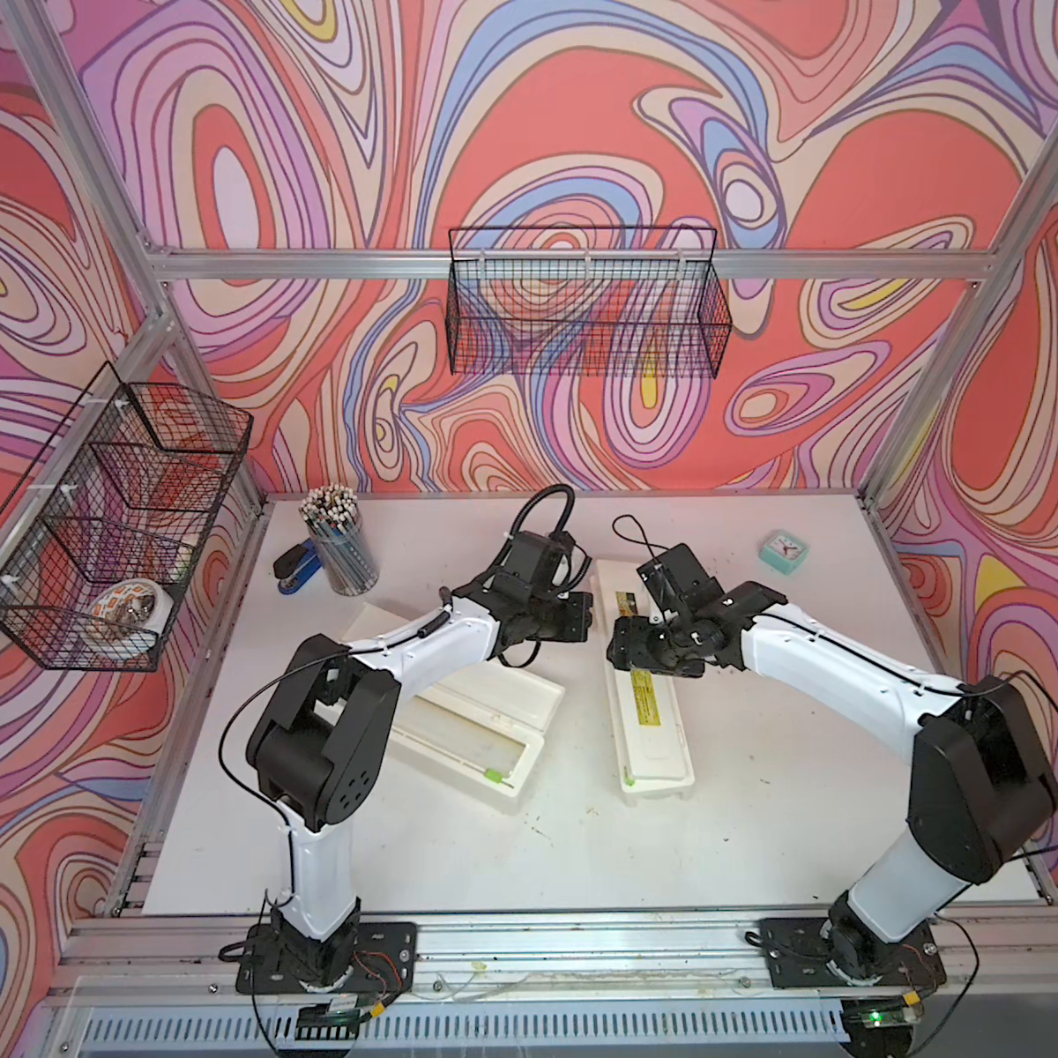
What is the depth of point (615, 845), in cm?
83.5
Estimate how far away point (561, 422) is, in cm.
114.6
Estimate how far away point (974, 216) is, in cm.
87.8
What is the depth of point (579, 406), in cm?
112.5
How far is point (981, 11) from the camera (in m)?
0.724
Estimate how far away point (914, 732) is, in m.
0.474
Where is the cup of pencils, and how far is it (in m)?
(332, 512), 0.953 m
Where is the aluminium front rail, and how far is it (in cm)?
(596, 989), 73.6 cm
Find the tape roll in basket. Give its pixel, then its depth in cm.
(130, 603), 74.3 cm
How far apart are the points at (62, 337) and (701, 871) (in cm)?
102.0
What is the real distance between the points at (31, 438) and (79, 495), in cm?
7.5
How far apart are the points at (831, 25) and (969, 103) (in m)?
0.204
